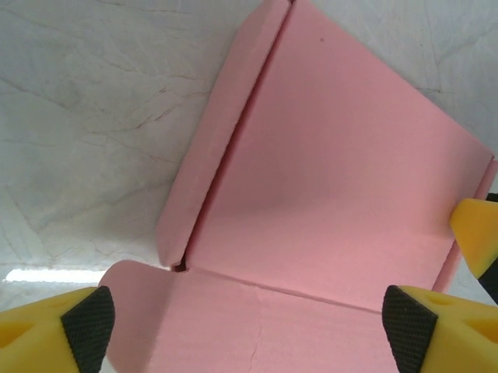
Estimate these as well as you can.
With respect to the fingers, the pink paper box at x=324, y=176 is located on the right.
Per the wrist feed, pointing the jaws at the pink paper box needs a move up.
